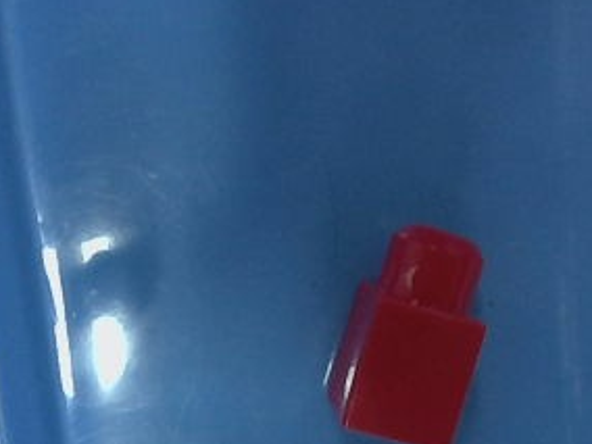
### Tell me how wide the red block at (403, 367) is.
The real width of the red block at (403, 367) is roughly 37mm.

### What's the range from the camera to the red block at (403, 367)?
The depth of the red block at (403, 367) is 259mm.

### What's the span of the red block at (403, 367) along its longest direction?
The object referred to as the red block at (403, 367) is roughly 58mm long.

